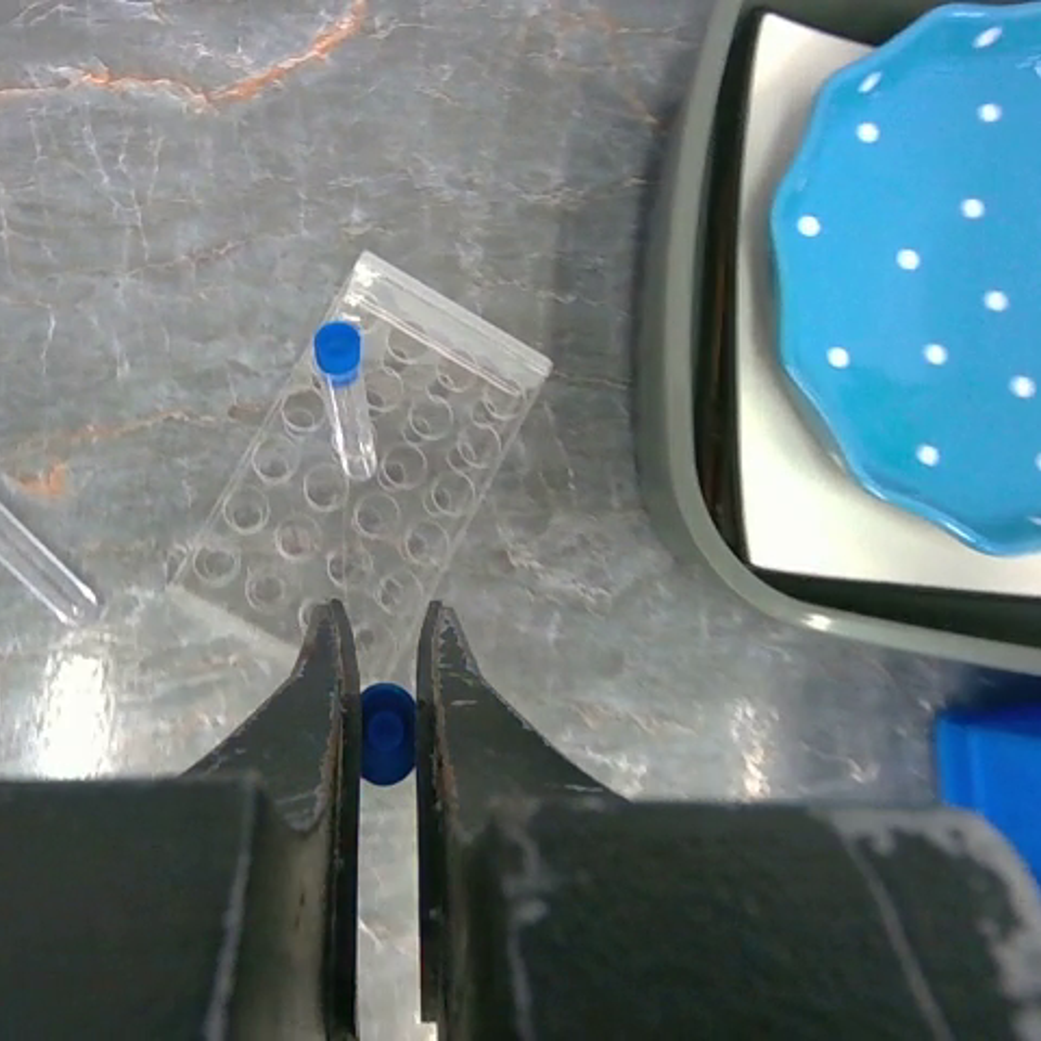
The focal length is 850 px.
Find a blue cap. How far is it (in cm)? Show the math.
Position in the image: (387, 705)
Edge pixels: (389, 684), (389, 784)
Apparent size = 784 - 684 = 100 px
Actual size ~ 1.5 cm
Depth = focal length * actual size / apparent size = 850 * 1.5 / 100 = 12.8 cm
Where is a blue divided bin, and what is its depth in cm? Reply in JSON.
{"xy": [1013, 764], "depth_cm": 31.2}
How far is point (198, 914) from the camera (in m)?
0.04
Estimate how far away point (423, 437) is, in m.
0.32
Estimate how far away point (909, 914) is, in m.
0.03
